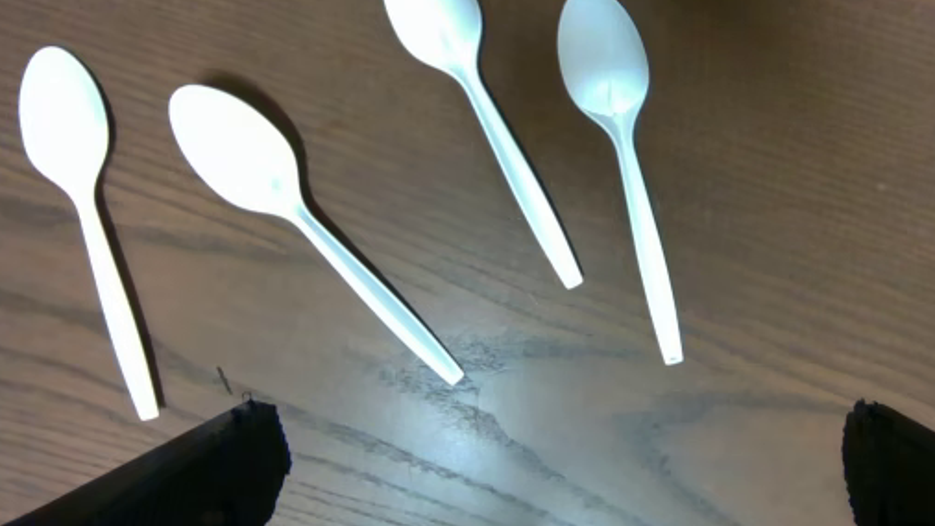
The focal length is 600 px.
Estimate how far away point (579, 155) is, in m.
0.26
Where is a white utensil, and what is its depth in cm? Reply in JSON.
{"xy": [435, 17], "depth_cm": 25.6}
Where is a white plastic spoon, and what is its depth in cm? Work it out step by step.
Pixel: (233, 146)
Opposite edges: (176, 90), (461, 375)
Apparent span = sqrt((461 - 176)^2 + (375 - 90)^2) = 403 px
True span ≈ 17.5 cm
Distance from the camera = focal length * true span / apparent span = 600 * 17.5 / 403 = 26.1 cm
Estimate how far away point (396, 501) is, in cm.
26.9
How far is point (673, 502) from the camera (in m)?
0.27
